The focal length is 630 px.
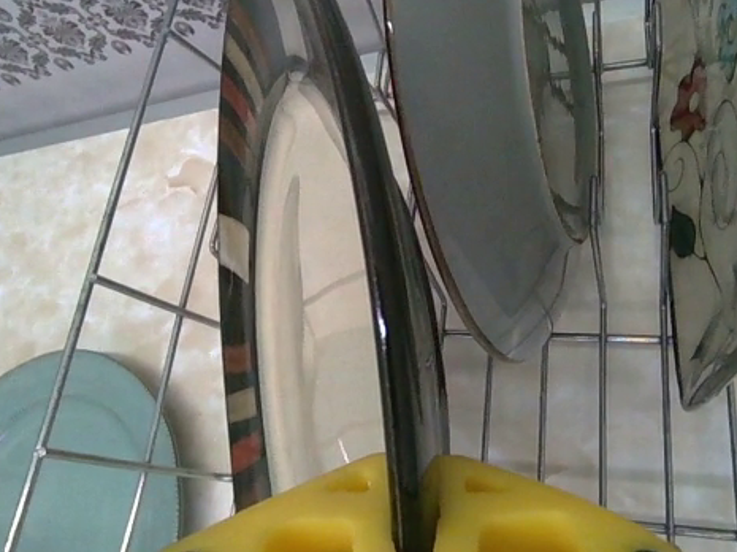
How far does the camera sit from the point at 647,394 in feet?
0.931

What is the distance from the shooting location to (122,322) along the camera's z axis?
43.4 cm

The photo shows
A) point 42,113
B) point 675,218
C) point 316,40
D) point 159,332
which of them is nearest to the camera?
point 316,40

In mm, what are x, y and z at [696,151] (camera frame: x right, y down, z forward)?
(131, -49, 239)

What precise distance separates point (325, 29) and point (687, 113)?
22.4cm

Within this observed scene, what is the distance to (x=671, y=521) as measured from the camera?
0.262m

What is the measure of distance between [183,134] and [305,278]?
1.018 feet

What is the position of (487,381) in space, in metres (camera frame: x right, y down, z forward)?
(0.060, 0.053, 0.315)

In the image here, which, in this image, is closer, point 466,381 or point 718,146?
point 718,146

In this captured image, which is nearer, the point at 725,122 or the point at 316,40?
the point at 316,40

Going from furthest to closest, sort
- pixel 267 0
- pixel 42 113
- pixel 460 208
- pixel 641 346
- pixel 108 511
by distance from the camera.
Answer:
1. pixel 42 113
2. pixel 108 511
3. pixel 641 346
4. pixel 460 208
5. pixel 267 0

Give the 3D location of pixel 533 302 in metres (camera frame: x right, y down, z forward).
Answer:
(0.057, 0.009, 0.212)

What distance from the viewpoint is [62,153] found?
20.87 inches

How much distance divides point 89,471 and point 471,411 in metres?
0.239

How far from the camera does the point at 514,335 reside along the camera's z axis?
8.15 inches

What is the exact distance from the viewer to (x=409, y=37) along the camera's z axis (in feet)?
0.504

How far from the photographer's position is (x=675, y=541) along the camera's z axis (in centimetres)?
26.0

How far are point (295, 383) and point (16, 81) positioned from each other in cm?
43.9

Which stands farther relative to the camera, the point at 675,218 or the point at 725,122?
the point at 675,218

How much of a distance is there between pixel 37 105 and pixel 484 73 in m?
0.500

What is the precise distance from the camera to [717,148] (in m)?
0.214

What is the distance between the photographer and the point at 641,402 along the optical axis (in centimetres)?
28.4

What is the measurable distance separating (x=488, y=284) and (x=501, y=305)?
11 mm
